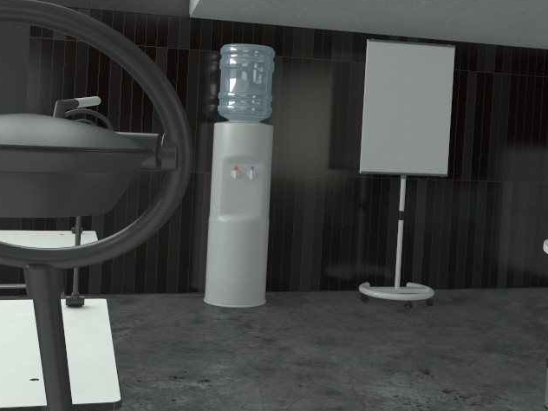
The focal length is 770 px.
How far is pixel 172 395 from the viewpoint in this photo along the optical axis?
3462 mm

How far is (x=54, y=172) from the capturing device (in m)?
0.32

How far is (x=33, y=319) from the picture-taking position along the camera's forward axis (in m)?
2.02

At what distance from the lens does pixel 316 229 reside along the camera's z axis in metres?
5.83

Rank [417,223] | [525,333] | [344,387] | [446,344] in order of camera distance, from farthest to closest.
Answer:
[417,223] → [525,333] → [446,344] → [344,387]

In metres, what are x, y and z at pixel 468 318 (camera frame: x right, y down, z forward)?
(1.31, 0.76, 5.18)

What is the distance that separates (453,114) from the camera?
603 centimetres

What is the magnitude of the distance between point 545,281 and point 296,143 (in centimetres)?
247

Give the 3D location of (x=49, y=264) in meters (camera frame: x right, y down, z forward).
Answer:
(-0.11, 0.03, 0.39)

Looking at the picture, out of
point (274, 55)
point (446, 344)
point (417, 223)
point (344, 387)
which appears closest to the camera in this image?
point (344, 387)

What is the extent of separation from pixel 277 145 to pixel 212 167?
621mm

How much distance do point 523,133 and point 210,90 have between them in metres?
2.60

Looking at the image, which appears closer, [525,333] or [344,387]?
[344,387]

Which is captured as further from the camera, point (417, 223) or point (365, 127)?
point (417, 223)

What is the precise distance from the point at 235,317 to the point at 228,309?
0.73 feet

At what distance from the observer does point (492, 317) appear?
5.23 meters

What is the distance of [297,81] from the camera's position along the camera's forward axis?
5.68m

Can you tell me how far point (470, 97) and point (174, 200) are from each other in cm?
597

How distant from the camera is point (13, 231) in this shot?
3.69 meters

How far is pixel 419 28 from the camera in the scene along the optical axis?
5.65 metres

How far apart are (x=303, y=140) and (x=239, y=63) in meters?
0.89

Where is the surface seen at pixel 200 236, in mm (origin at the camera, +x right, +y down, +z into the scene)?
(-529, 220, 5608)

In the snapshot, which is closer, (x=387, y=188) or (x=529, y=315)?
(x=529, y=315)
